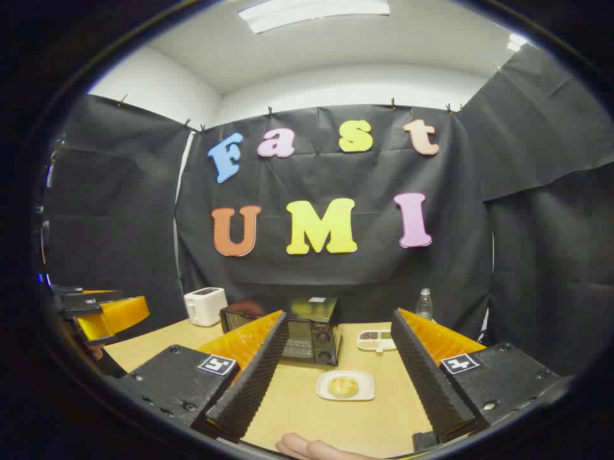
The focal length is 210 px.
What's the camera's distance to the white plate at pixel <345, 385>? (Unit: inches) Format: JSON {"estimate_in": 13.8}
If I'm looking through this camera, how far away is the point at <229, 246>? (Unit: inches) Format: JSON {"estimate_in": 43.4}
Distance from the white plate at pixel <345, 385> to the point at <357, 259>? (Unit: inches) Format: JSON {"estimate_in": 27.4}
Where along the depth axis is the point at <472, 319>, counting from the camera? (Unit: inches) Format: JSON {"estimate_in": 29.9}
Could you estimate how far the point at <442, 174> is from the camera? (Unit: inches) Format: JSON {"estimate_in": 36.1}
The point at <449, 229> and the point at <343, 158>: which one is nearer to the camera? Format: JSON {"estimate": "point at <449, 229>"}
